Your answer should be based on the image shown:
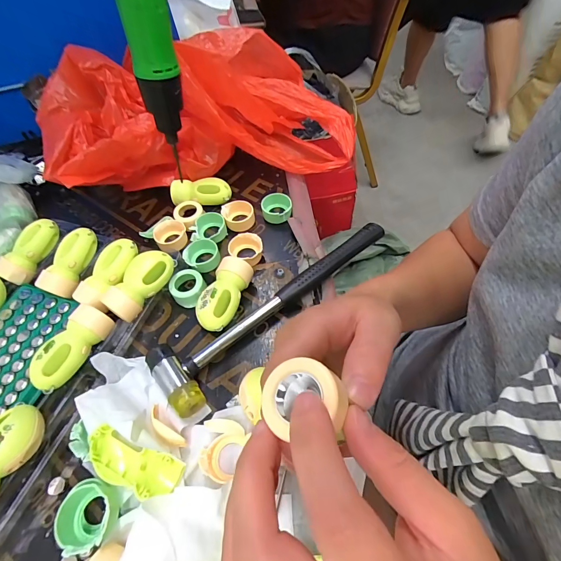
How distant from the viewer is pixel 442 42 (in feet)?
5.773

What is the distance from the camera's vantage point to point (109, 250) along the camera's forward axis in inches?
12.14

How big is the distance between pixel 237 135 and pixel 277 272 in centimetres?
17.4

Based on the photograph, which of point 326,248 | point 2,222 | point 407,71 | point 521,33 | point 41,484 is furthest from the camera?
point 407,71

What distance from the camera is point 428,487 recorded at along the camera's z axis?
0.123 metres

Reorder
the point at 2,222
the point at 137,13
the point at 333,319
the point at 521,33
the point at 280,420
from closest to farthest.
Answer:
the point at 280,420 → the point at 333,319 → the point at 137,13 → the point at 2,222 → the point at 521,33

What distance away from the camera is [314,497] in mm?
97

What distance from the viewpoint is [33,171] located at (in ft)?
1.197

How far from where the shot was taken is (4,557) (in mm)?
223

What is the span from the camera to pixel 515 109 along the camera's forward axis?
4.814 ft

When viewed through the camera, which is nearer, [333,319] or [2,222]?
[333,319]

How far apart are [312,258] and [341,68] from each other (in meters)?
1.131

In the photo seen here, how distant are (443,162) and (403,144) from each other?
0.199 m

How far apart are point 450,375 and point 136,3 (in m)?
0.372

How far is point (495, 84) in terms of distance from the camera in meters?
1.383

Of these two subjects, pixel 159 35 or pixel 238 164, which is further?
pixel 238 164

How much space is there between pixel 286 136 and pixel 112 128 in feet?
0.656

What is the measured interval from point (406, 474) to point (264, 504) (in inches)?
2.09

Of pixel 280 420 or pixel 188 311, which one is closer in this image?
pixel 280 420

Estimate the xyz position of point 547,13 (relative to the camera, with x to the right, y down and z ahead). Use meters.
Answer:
(0.972, -0.972, 1.219)

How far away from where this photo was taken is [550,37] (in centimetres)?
128.2

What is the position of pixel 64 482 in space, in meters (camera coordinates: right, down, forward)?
(-0.158, 0.148, 0.246)

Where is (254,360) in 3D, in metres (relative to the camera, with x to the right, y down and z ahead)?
(-0.022, 0.069, 0.290)
